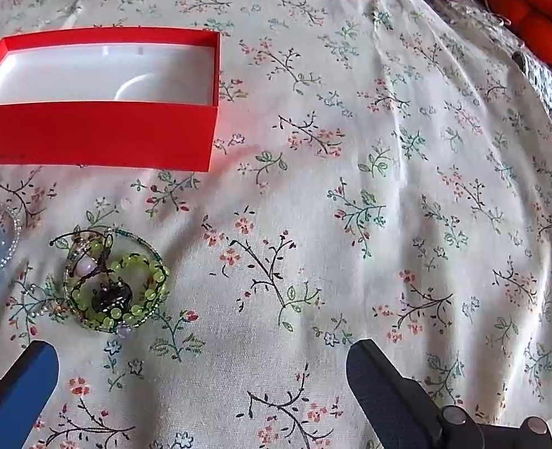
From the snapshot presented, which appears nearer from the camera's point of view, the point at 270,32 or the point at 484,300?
the point at 484,300

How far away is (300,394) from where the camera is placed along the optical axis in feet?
0.547

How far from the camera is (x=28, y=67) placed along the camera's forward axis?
0.631 feet

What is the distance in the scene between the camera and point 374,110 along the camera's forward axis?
0.975 feet

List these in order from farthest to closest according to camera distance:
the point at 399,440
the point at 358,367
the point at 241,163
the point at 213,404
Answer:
the point at 241,163, the point at 213,404, the point at 358,367, the point at 399,440

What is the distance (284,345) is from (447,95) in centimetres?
33.4

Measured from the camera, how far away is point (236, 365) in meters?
0.167

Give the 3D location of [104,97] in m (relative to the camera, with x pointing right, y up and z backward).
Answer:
(-0.110, 0.088, -0.197)

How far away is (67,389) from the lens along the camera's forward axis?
140mm

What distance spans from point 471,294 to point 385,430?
0.183 metres

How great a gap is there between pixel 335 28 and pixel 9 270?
0.393m

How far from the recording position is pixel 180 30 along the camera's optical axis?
8.64 inches

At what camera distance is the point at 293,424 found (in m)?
0.158

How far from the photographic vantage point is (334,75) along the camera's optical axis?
1.014 feet

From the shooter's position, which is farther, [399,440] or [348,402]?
[348,402]

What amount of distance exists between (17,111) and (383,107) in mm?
296

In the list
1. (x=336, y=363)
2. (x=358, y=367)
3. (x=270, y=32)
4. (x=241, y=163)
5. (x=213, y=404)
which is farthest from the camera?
(x=270, y=32)

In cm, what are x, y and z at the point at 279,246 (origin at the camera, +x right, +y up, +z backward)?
(0.2, -1.3, -20.8)

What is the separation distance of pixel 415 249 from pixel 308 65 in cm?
19.5

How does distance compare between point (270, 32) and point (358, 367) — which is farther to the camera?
point (270, 32)

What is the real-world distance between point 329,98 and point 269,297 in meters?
0.192

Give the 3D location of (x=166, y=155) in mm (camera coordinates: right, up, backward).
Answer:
(-69, 45, -209)

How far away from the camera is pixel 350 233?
226 millimetres
